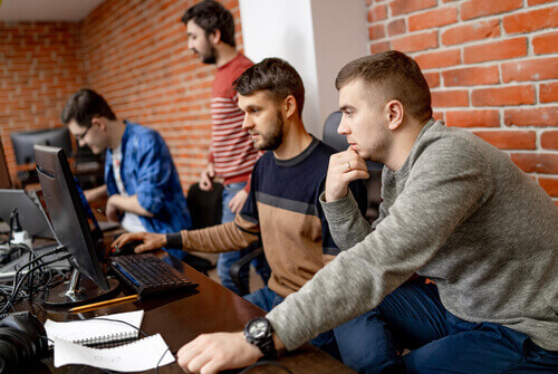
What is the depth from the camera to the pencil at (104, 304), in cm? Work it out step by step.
Opposite edges: (69, 312), (139, 296)
Actual size across the line of sight: about 18.4 cm
Size in the image = sqrt((139 - 69)^2 + (312 - 296)^2) = 72 px
Focal length: about 470 px
Distance from the camera = focal length * actual size / size in the image = 470 * 18.4 / 72 = 120.1 cm
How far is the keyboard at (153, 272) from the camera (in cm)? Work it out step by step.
Opposite edges: (109, 257), (198, 285)
Actual size across the line of sight: about 26.7 cm
Size in the image = sqrt((198 - 109)^2 + (285 - 257)^2) = 93 px
Distance from the camera = focal length * actual size / size in the image = 470 * 26.7 / 93 = 134.9 cm
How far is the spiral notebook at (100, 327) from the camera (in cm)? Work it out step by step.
Opposite edges: (46, 335), (141, 325)
Actual size across the line of sight: about 21.5 cm
Size in the image = sqrt((141 - 46)^2 + (335 - 325)^2) = 96 px
Distance from the camera = focal length * actual size / size in the image = 470 * 21.5 / 96 = 105.3 cm
